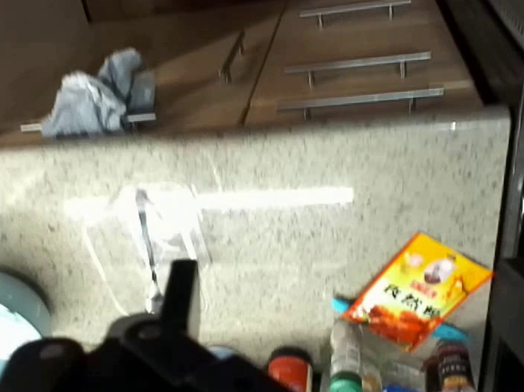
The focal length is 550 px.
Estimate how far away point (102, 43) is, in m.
1.169
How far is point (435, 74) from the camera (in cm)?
72.6
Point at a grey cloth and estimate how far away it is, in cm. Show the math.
Location: (92, 98)
Opposite edges: (42, 127), (147, 78)
Span in pixels = √((147 − 42)² + (127 − 78)²) = 116 px
True span ≈ 16.6 cm
Depth = focal length × true span ÷ span in pixels = 550 × 16.6 ÷ 116 = 78.7 cm
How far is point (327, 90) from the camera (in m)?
0.733
